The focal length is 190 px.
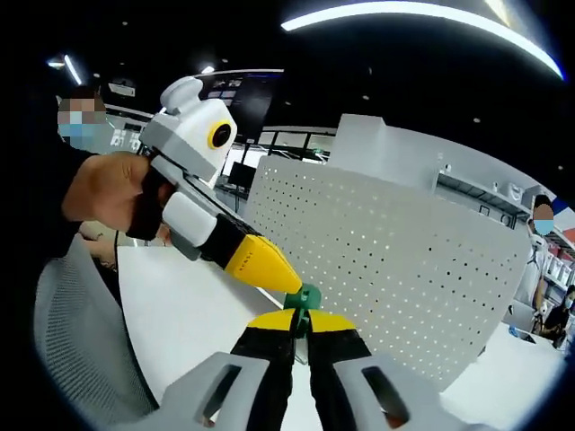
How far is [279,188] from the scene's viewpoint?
0.490m

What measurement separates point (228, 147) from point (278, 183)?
0.333m

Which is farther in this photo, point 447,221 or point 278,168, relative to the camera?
point 278,168

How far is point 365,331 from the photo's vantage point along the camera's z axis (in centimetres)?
32.4

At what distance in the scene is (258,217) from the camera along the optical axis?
53.5 centimetres

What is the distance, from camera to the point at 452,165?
1.955m

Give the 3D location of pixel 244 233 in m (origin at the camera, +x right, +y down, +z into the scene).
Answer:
(-0.029, 0.007, 0.106)

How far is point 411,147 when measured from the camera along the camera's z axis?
235.1cm

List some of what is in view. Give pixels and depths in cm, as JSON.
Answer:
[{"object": "green hook", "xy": [306, 297], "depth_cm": 12.0}]

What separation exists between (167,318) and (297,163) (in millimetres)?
461

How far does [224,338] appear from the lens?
0.968 ft

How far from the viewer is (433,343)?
23.2 centimetres

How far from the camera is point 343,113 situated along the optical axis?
2915mm

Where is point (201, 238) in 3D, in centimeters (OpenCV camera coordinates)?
(-5.3, 1.0, 9.7)

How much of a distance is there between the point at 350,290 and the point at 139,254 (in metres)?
0.585

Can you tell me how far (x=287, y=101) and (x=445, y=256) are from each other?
3781 millimetres

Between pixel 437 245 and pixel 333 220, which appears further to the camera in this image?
pixel 333 220

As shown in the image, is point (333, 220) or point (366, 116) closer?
point (333, 220)
